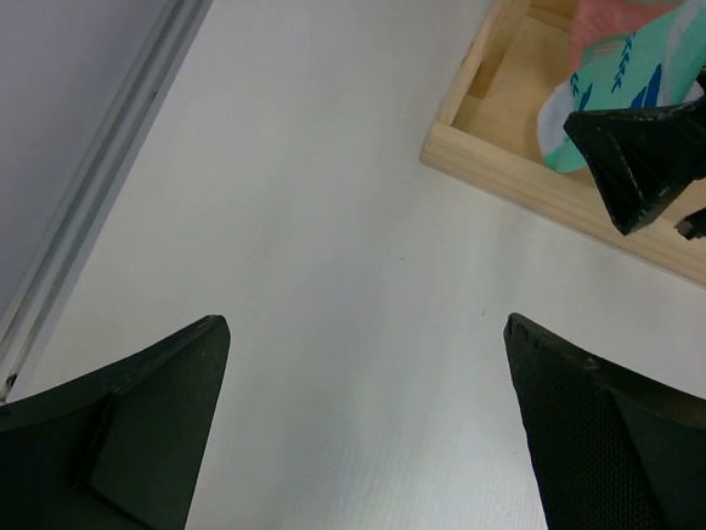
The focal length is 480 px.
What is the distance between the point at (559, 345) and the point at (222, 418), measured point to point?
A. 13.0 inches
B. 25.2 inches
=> A. 13.0 inches
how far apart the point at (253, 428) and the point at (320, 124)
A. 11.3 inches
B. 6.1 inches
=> A. 11.3 inches
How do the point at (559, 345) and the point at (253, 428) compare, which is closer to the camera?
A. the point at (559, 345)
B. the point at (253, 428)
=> A. the point at (559, 345)
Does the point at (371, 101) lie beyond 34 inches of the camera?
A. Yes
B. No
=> B. No
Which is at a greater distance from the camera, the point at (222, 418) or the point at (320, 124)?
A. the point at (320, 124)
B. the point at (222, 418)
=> A. the point at (320, 124)
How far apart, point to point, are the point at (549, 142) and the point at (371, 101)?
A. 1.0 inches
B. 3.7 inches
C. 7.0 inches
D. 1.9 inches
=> C. 7.0 inches
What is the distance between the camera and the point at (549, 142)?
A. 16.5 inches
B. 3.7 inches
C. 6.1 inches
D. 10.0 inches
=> A. 16.5 inches
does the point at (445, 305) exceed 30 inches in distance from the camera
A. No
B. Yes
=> A. No
